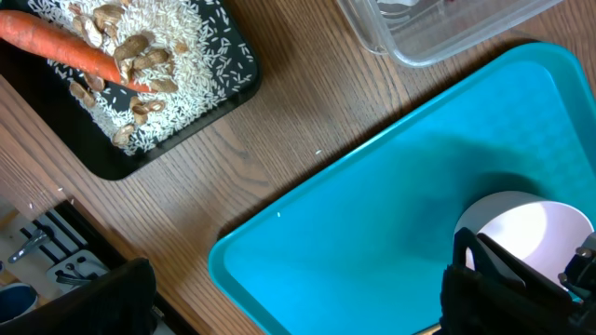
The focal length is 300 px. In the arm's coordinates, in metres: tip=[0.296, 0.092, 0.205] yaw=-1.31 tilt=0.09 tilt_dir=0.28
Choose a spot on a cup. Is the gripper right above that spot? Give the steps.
Cup: at (541, 228)
Going straight down, the gripper lands at: (299, 125)
Gap right in the image ≈ 0.264 m
Gap up in the image ≈ -0.107 m
Image right, in the arm's axes = (cos(yaw), sin(yaw)) = (cos(-1.31), sin(-1.31)) = (0.258, -0.966)
Image up, in the arm's axes = (-sin(yaw), cos(yaw)) = (0.966, 0.258)
Move = gap right · image right + gap up · image up = 0.264 · (0.258, -0.966) + (-0.107) · (0.966, 0.258) = (-0.035, -0.283) m
Goal = tip + move = (0.296, 0.092) + (-0.035, -0.283) = (0.261, -0.191) m
Distance to move = √((-0.035)² + (-0.283)²) = 0.285 m
Lined up (within 0.02 m)? 0.285 ≥ 0.02, so no
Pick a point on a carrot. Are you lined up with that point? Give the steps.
Carrot: at (38, 37)
Going straight down, the gripper lands at: (299, 125)
Gap right in the image ≈ -0.216 m
Gap up in the image ≈ 0.076 m
Image right, in the arm's axes = (cos(yaw), sin(yaw)) = (cos(-1.31), sin(-1.31)) = (0.258, -0.966)
Image up, in the arm's axes = (-sin(yaw), cos(yaw)) = (0.966, 0.258)
Move = gap right · image right + gap up · image up = -0.216 · (0.258, -0.966) + 0.076 · (0.966, 0.258) = (0.018, 0.228) m
Goal = tip + move = (0.296, 0.092) + (0.018, 0.228) = (0.314, 0.320) m
Distance to move = √(0.018² + 0.228²) = 0.229 m
Lined up (within 0.02 m)? 0.229 ≥ 0.02, so no
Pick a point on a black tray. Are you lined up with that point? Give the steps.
Black tray: at (25, 70)
Going straight down, the gripper lands at: (299, 125)
Gap right in the image ≈ -0.250 m
Gap up in the image ≈ 0.049 m
Image right, in the arm's axes = (cos(yaw), sin(yaw)) = (cos(-1.31), sin(-1.31)) = (0.258, -0.966)
Image up, in the arm's axes = (-sin(yaw), cos(yaw)) = (0.966, 0.258)
Move = gap right · image right + gap up · image up = -0.250 · (0.258, -0.966) + 0.049 · (0.966, 0.258) = (-0.017, 0.254) m
Goal = tip + move = (0.296, 0.092) + (-0.017, 0.254) = (0.279, 0.346) m
Distance to move = √((-0.017)² + 0.254²) = 0.255 m
Lined up (within 0.02 m)? 0.255 ≥ 0.02, so no
